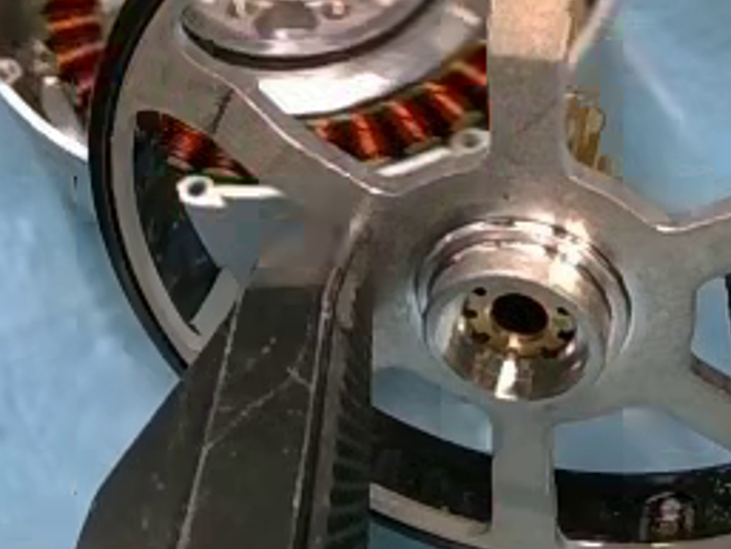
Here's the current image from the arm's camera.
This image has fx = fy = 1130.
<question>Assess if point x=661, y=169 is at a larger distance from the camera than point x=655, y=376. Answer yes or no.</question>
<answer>yes</answer>
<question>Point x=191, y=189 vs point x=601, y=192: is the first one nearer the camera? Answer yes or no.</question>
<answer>no</answer>
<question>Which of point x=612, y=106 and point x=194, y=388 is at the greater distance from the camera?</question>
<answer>point x=612, y=106</answer>
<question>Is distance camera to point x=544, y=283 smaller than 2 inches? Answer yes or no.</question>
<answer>no</answer>
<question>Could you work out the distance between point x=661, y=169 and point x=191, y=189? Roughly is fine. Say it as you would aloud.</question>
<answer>three inches</answer>
